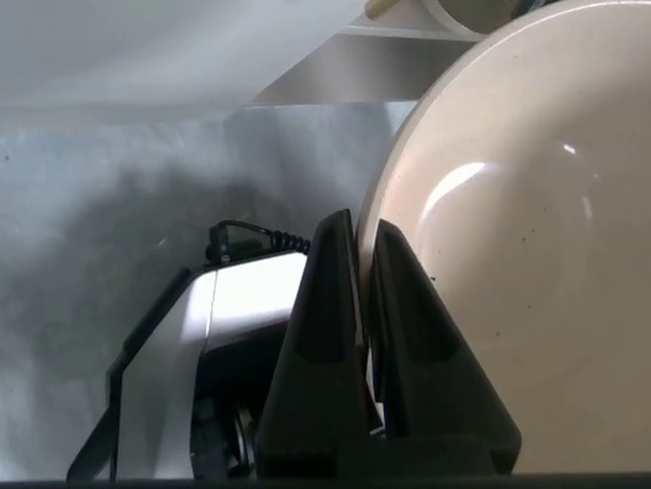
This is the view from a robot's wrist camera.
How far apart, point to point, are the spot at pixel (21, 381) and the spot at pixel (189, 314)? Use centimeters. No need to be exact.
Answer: Estimated: 36 cm.
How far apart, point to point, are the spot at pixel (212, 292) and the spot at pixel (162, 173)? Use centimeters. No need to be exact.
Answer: Estimated: 27 cm.
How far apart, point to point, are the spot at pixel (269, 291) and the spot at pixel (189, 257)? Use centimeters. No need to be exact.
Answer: Estimated: 24 cm.
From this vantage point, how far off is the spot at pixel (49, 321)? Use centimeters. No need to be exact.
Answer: Depth: 67 cm.
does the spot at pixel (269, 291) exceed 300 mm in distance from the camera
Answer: yes
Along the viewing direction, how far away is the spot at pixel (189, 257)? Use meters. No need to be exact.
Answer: It's 0.75 m away.
